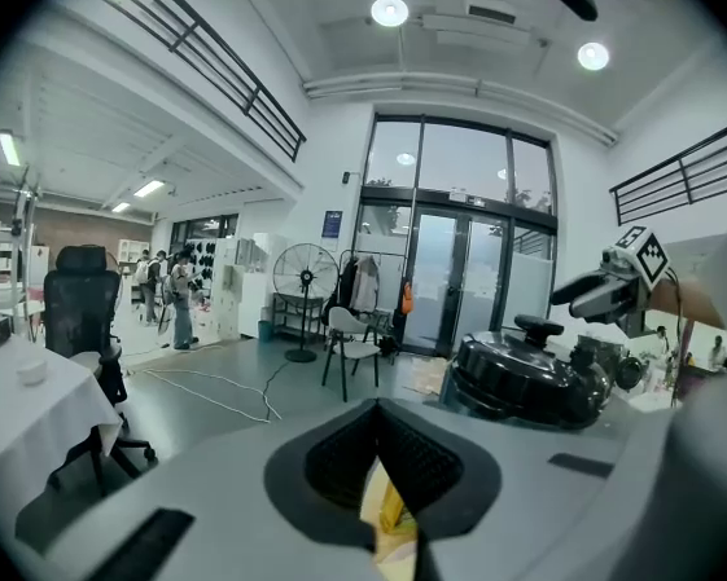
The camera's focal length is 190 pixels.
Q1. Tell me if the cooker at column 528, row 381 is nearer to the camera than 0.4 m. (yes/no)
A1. yes

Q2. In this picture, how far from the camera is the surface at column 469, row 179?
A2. The camera sees the surface at column 469, row 179 at a depth of 2.92 m.

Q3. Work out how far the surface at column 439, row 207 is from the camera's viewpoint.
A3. The depth at the surface at column 439, row 207 is 3.00 m.

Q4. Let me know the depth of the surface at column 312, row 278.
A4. The surface at column 312, row 278 is at a depth of 2.40 m.

